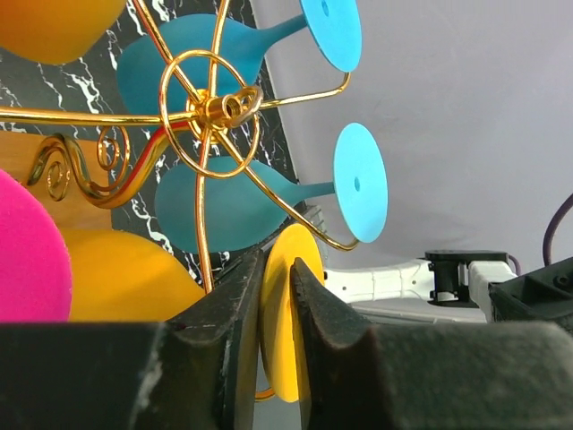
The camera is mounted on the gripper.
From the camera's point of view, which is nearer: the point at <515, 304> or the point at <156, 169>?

the point at <515, 304>

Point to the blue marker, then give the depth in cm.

not in view

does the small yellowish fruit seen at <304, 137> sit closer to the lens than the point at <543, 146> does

not visible

